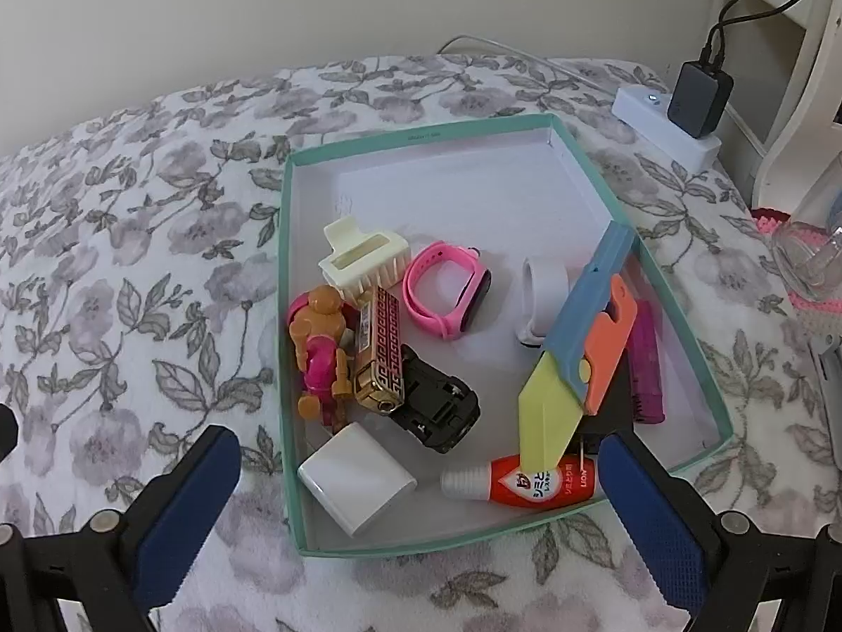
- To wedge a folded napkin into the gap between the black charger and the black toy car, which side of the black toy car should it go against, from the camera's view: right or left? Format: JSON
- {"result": "right"}
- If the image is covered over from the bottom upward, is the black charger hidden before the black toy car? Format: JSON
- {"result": "no"}
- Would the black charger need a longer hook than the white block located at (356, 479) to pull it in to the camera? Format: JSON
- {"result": "yes"}
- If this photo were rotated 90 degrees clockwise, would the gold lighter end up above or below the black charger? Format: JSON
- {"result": "above"}
